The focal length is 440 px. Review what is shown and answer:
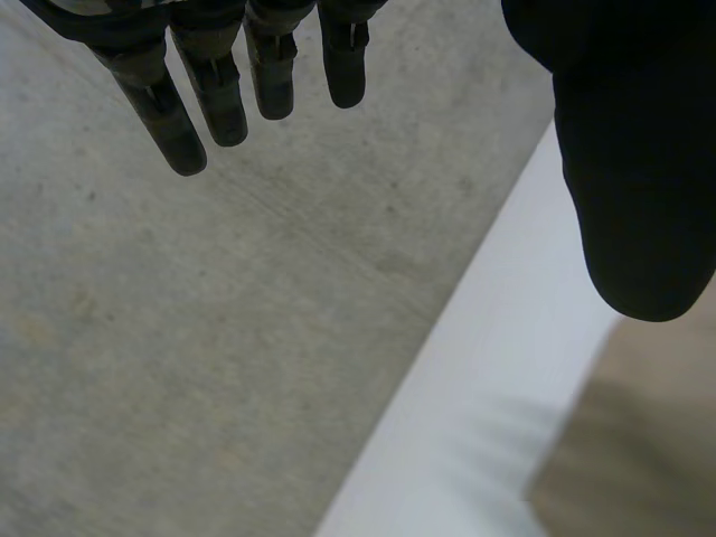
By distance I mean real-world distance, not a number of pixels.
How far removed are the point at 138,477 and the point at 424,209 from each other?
537mm

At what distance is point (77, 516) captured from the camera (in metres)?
0.52

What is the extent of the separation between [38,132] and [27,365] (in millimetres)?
296

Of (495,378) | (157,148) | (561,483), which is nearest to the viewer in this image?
(561,483)

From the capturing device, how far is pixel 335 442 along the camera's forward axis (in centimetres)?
60.5

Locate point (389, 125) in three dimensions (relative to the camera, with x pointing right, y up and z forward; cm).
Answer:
(4.9, 23.2, 69.3)

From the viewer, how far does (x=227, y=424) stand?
1.885 feet

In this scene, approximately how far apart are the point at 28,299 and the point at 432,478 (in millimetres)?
522

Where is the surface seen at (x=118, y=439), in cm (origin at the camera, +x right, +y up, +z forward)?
(-29.9, -20.7, 54.0)

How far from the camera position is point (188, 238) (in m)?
0.59

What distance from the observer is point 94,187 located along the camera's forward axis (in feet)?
1.88

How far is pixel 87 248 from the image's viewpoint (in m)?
0.56

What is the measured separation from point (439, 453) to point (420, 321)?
22.7 centimetres

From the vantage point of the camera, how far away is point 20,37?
0.57 metres

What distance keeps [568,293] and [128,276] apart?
1.730 feet

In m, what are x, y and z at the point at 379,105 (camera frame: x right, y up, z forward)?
(0.033, 0.264, 0.694)

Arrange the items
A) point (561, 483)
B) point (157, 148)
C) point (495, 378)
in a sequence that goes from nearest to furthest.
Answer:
1. point (561, 483)
2. point (495, 378)
3. point (157, 148)

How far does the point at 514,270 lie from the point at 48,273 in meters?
0.58

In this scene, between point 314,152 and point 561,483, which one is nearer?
point 561,483

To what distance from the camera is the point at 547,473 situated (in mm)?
348

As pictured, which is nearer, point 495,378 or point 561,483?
point 561,483

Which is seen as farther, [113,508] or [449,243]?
[449,243]

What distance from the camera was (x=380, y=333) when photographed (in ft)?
2.11
